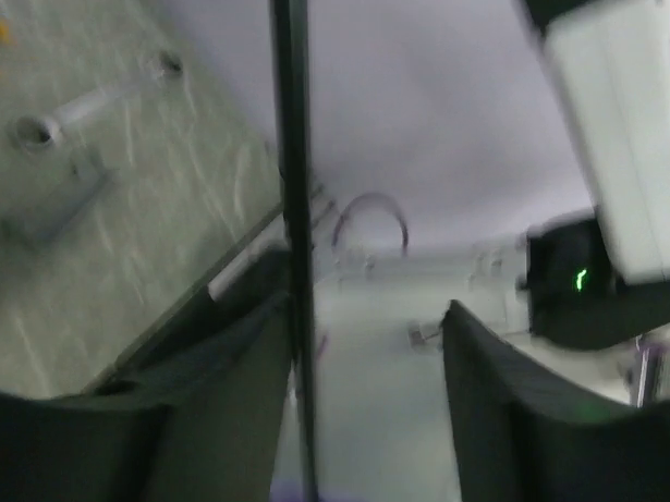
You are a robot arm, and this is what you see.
[request] Estimate how much forward motion is left before the fingertips draw level with the wrench located at column 37, row 131. Measure in centimeters.
[reply] roughly 27.2 cm
[request] which way to nudge the arm for the wrench located at column 37, row 131, left or right
[reply] left
